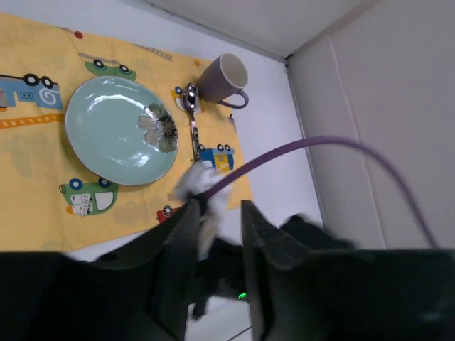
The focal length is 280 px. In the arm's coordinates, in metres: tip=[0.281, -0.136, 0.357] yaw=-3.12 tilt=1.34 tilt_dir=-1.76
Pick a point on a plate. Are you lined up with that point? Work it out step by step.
Plate: pixel (117, 131)
Going straight down, the gripper lands at: (65, 252)
Offset right in the picture ≈ 0.039 m
Offset up in the picture ≈ 0.204 m
Picture right, in the arm's axes = (cos(yaw), sin(yaw)) = (cos(-3.12), sin(-3.12)) = (-1.000, -0.022)
Picture up, in the arm's axes = (-sin(yaw), cos(yaw)) = (0.022, -1.000)
Move = offset right × picture right + offset up × picture up = 0.039 × (-1.000, -0.022) + 0.204 × (0.022, -1.000) = (-0.035, -0.205) m
Target = tip + move = (0.281, -0.136) + (-0.035, -0.205) = (0.246, -0.341) m
Length of the move = √((-0.035)² + (-0.205)²) = 0.208 m
Lined up (within 0.02 m)? 0.208 ≥ 0.02, so no
